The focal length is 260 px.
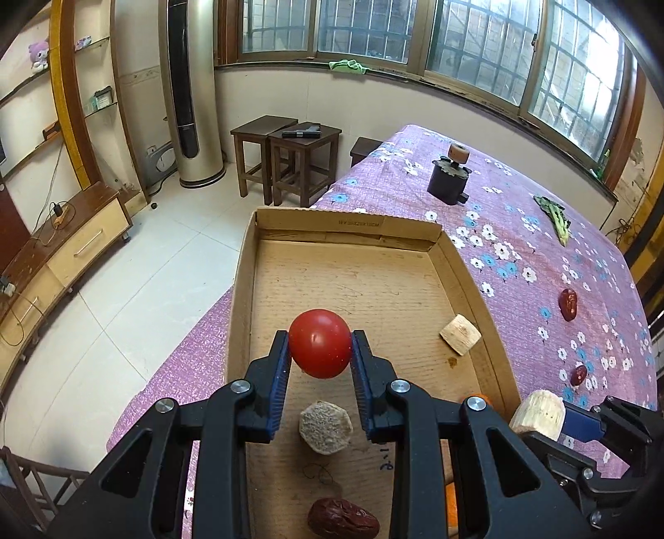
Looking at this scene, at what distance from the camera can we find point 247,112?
1.51 meters

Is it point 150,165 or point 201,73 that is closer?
point 201,73

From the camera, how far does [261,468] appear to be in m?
0.12

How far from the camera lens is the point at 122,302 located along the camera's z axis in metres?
1.02

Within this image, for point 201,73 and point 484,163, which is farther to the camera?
point 201,73

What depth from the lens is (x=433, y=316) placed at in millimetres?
223

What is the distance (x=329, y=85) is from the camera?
118.0 centimetres

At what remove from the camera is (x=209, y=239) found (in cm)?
135.6

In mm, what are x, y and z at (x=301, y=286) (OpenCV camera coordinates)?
(-16, 12, 220)

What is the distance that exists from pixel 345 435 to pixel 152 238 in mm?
1621

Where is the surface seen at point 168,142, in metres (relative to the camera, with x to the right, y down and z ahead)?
(-1.177, -1.009, 1.552)

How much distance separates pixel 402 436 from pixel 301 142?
1.31 metres

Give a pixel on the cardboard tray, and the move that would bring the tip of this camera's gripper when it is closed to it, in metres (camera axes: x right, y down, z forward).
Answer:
(242,265), offset (-0.057, -0.040, 0.055)

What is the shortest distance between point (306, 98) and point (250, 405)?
1.64 meters

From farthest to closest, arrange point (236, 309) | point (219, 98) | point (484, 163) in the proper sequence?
point (219, 98)
point (484, 163)
point (236, 309)

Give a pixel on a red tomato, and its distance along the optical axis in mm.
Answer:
[319, 349], 103 mm

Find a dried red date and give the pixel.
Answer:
[343,523]

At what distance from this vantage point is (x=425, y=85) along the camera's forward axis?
957 millimetres

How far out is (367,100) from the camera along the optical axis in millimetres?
1156

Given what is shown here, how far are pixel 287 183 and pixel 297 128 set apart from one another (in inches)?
13.36

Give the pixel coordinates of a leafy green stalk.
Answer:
[553,218]
